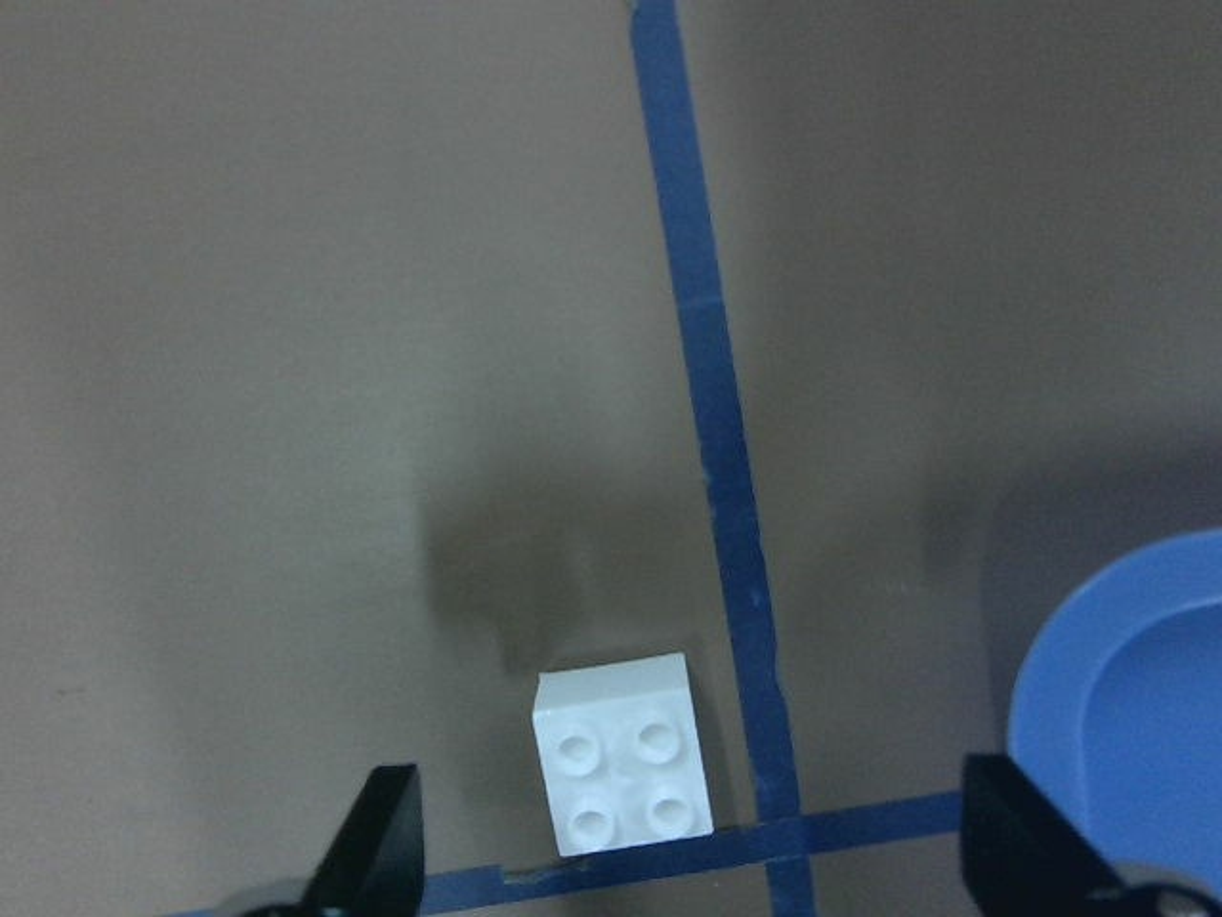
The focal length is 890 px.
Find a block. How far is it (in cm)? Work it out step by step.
Position in the image: (627, 753)
Endpoints: (605, 665), (634, 844)
Size in pixels = √((634 - 605)² + (844 - 665)²) = 181 px
Real size ≈ 3.6 cm
Distance = focal length × real size / size in pixels = 890 × 3.6 / 181 = 17.7 cm
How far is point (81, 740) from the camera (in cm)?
19.7
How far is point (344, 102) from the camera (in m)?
0.17
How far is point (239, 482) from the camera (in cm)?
18.8
